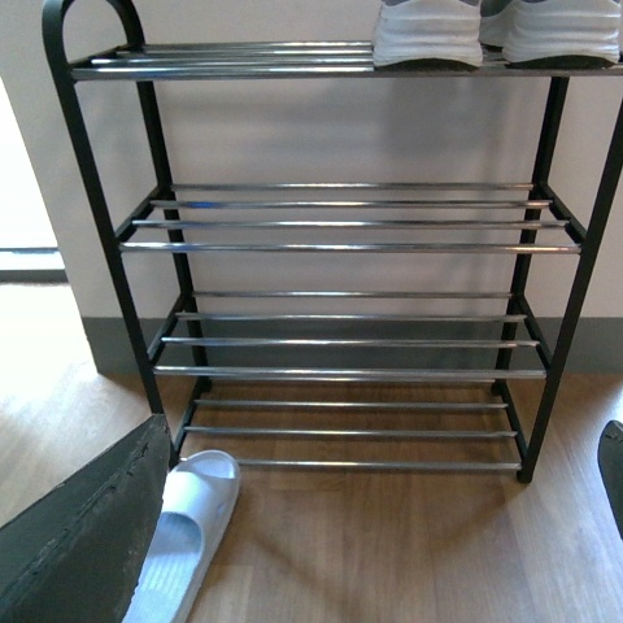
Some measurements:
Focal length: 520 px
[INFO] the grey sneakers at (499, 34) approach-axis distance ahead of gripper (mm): 422
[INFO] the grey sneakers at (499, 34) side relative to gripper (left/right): right
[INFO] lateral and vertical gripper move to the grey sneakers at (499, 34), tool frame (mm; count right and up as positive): [123, 60]
